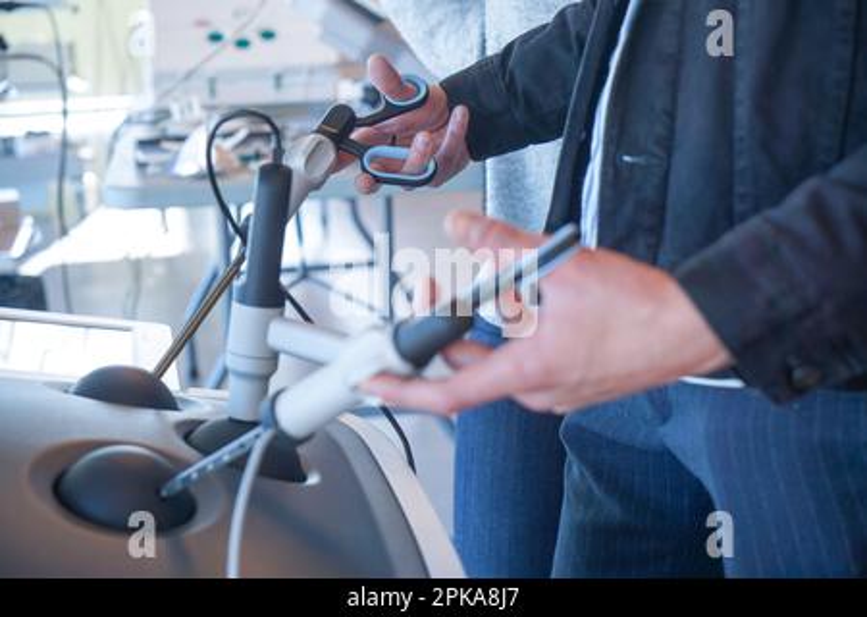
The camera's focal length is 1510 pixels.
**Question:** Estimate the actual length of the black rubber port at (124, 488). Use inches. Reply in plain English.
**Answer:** 3.0 inches, roughly.

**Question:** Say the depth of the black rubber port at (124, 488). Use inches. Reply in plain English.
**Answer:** Estimated at 31.9 inches.

